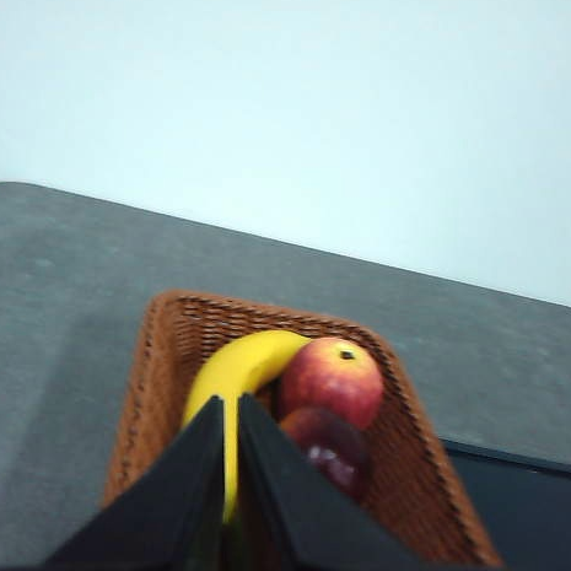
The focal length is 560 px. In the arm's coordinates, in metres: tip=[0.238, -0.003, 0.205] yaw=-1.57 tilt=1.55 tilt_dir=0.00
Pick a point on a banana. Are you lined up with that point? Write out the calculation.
Banana: pixel (241, 369)
Where the gripper would land if it went straight down: below the image
Error right in the image ≈ 0.034 m
Error up in the image ≈ 0.238 m
Image right, in the arm's axes = (cos(yaw), sin(yaw)) = (cos(-1.57), sin(-1.57)) = (0.001, -1.000)
Image up, in the arm's axes = (-sin(yaw), cos(yaw)) = (1.000, 0.001)
Move = error right × image right + error up × image up = 0.034 × (0.001, -1.000) + 0.238 × (1.000, 0.001) = (0.238, -0.034) m
New position = tip + move = (0.238, -0.003) + (0.238, -0.034) = (0.476, -0.037) m
Distance to move = √(0.238² + (-0.034)²) = 0.240 m
Lined up (within 0.02 m)? 0.240 ≥ 0.02, so no
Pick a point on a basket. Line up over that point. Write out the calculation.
Basket: pixel (155, 399)
Where the gripper would land if it went straight down: below the image
Error right in the image ≈ -0.021 m
Error up in the image ≈ 0.188 m
Image right, in the arm's axes = (cos(yaw), sin(yaw)) = (cos(-1.57), sin(-1.57)) = (0.001, -1.000)
Image up, in the arm's axes = (-sin(yaw), cos(yaw)) = (1.000, 0.001)
Move = error right × image right + error up × image up = -0.021 × (0.001, -1.000) + 0.188 × (1.000, 0.001) = (0.188, 0.021) m
New position = tip + move = (0.238, -0.003) + (0.188, 0.021) = (0.426, 0.018) m
Distance to move = √(0.188² + 0.021²) = 0.189 m
Already lined up (within 0.02 m)? 0.189 ≥ 0.02, so no
